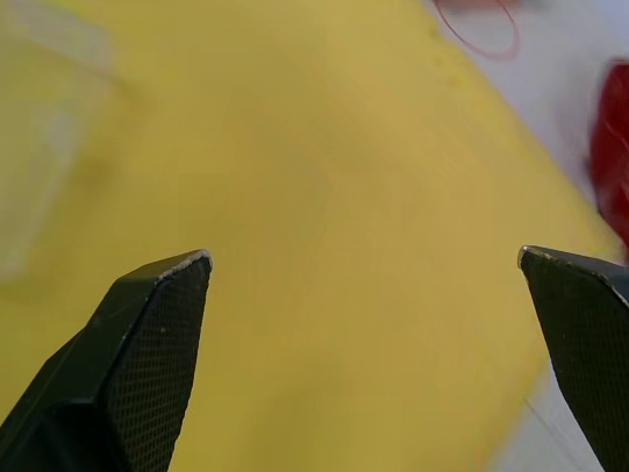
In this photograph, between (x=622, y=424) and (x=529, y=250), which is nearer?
(x=622, y=424)

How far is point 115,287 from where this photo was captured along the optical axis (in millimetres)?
74

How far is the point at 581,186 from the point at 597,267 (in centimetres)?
27.5

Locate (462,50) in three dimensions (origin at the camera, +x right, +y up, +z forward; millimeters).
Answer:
(100, 125, 301)

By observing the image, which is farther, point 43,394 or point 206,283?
point 206,283

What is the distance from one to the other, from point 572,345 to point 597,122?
0.321 m

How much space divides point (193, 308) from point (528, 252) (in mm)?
72

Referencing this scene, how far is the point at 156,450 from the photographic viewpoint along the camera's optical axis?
2.79 inches

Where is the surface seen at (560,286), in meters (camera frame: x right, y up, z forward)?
(0.046, -0.010, 0.084)

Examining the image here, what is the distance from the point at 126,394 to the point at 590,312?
0.073 metres

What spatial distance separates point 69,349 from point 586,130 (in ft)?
1.251

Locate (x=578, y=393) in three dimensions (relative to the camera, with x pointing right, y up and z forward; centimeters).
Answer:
(4.7, -2.8, 8.0)

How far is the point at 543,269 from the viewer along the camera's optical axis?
0.090m

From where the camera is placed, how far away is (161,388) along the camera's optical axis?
0.242 ft

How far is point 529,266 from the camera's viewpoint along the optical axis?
9.7 centimetres

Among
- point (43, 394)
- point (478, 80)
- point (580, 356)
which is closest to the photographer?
point (43, 394)

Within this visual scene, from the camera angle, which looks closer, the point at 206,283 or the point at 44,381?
the point at 44,381

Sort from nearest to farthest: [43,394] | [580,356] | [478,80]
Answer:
[43,394], [580,356], [478,80]

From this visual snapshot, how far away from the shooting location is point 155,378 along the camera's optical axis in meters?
0.072

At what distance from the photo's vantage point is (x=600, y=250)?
276 millimetres

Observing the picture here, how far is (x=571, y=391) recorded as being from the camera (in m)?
0.082

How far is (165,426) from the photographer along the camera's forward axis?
0.075 m
